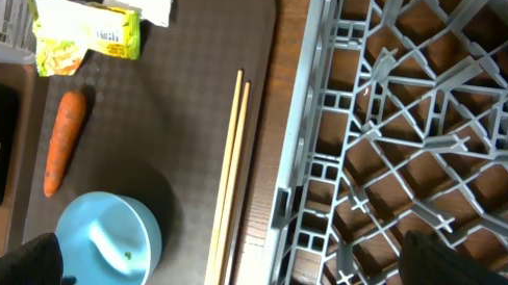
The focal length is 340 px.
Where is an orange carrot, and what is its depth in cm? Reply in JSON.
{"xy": [72, 111], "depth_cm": 39.2}
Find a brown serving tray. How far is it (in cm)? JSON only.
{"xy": [148, 158], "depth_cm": 38.6}
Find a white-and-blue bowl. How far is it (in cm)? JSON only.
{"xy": [108, 232], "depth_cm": 39.6}
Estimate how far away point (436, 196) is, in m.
0.290
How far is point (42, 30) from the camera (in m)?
0.388
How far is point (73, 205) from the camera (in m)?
0.363
